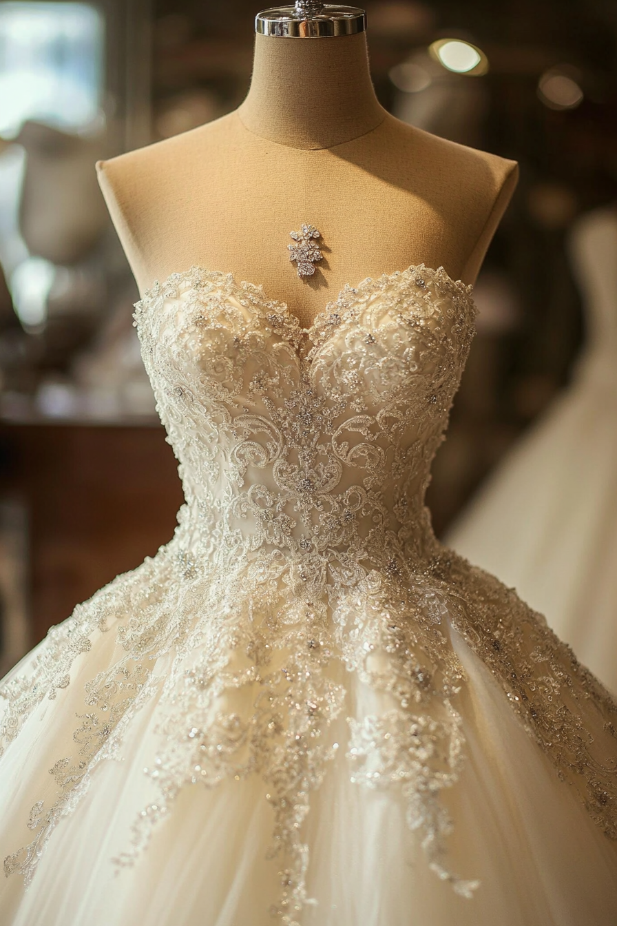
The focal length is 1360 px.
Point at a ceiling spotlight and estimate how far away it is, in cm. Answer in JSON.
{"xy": [460, 56], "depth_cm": 292.9}
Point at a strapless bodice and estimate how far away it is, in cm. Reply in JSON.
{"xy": [304, 415], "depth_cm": 120.7}
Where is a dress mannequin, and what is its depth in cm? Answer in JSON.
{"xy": [305, 180], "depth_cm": 128.2}
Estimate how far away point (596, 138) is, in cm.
298.0
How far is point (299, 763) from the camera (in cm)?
109.5
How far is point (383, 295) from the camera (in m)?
1.21
